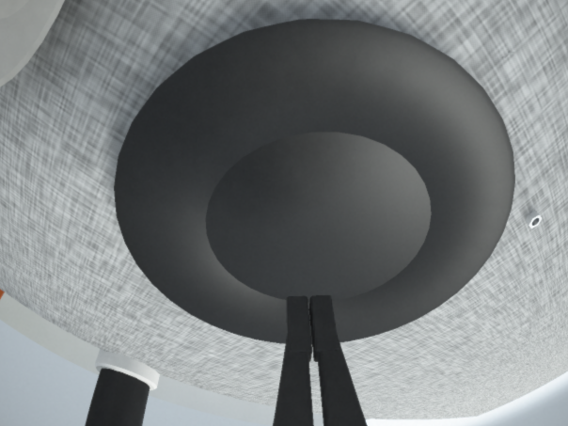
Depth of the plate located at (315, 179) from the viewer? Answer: It's 12.5cm away.
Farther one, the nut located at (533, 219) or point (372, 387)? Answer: That would be point (372, 387).
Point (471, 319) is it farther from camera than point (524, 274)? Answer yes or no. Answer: yes
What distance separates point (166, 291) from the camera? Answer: I'd say 16.5cm.
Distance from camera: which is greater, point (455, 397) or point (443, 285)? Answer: Point (455, 397) is the farther one.
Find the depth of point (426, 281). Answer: It's roughly 16.2cm from the lens.
